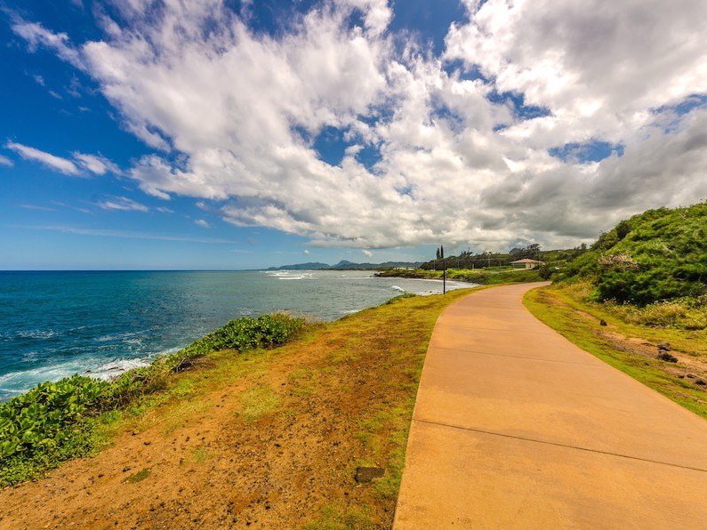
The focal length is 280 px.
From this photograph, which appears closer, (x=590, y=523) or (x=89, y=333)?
(x=590, y=523)

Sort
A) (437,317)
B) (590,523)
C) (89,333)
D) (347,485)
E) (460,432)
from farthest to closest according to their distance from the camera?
(89,333) → (437,317) → (460,432) → (347,485) → (590,523)

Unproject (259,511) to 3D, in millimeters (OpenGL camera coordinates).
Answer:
(-942, -2450, -2760)

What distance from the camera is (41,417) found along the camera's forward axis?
4.15 meters

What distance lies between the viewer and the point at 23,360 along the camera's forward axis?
12009mm

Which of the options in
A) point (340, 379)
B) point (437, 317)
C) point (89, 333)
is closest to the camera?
point (340, 379)

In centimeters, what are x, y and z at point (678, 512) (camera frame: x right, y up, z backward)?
(284, -219, -261)

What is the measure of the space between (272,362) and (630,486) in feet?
22.4

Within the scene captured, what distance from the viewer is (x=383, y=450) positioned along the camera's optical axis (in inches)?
141

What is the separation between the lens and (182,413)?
16.0ft

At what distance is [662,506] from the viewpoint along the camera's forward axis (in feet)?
8.80

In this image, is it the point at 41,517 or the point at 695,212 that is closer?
the point at 41,517

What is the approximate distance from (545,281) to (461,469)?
50104 millimetres

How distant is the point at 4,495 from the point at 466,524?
16.3 ft

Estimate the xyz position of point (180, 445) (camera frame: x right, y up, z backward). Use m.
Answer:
(-2.50, -2.62, -3.98)

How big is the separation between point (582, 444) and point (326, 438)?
126 inches

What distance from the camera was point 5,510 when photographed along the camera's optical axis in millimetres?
2836

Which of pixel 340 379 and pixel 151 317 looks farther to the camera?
pixel 151 317

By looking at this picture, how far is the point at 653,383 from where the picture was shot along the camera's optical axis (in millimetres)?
5425

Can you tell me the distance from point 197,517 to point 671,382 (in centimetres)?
792

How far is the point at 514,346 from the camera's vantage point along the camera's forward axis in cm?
777

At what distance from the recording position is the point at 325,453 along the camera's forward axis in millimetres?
3612

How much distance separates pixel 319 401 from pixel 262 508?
2.29m
